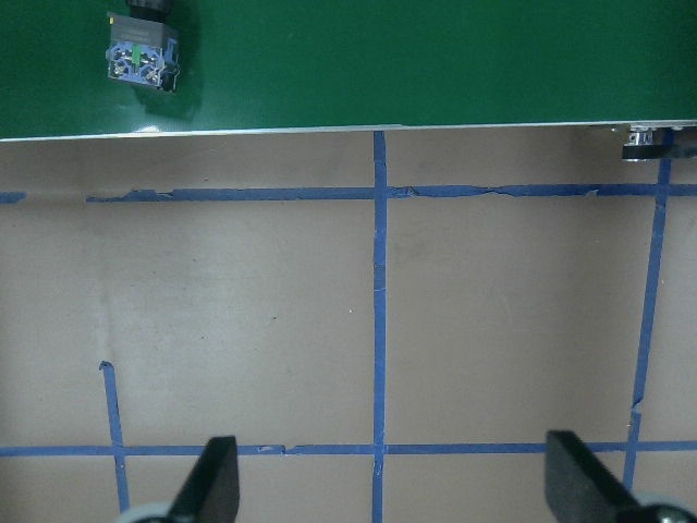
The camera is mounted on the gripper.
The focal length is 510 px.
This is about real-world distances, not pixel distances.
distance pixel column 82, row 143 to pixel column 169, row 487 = 0.325 meters
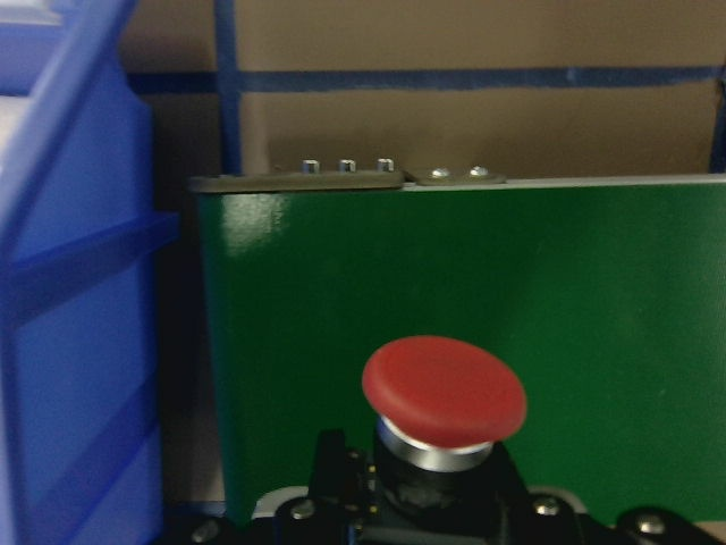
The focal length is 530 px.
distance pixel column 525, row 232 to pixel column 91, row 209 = 0.169 meters
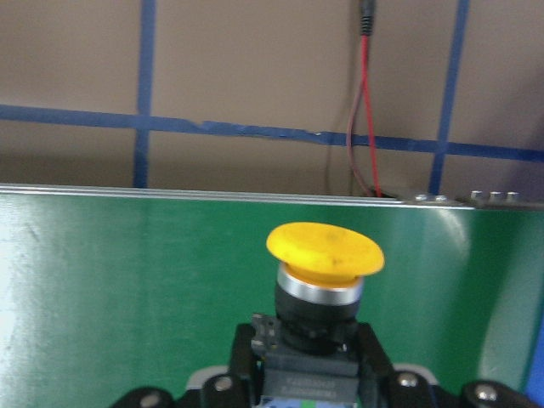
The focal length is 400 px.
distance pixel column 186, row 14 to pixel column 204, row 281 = 0.182 meters
